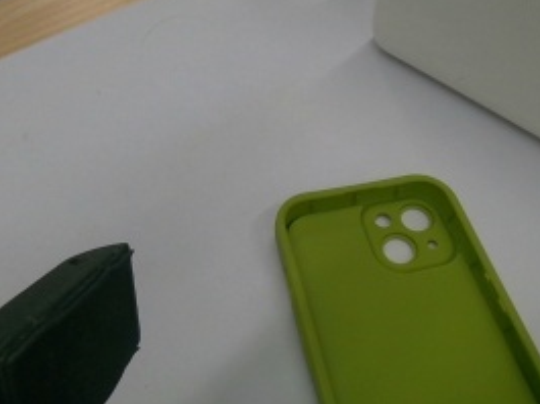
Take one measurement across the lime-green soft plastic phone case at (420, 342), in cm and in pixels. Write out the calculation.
Real span ≈ 7.6 cm
Opposite edges: (313, 372), (517, 316)
Span in the image = √((517 − 313)² + (372 − 316)²) = 212 px
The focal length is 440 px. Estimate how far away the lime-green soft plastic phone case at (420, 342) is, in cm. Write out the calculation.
Depth = focal length × real span / span in the image = 440 × 7.6 / 212 = 15.8 cm
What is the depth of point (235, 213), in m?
0.19
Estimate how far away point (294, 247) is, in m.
0.18
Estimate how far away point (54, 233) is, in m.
0.18
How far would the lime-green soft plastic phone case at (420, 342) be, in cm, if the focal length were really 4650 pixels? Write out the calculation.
Depth = focal length × real span / span in the image = 4650 × 7.6 / 212 = 166.7 cm
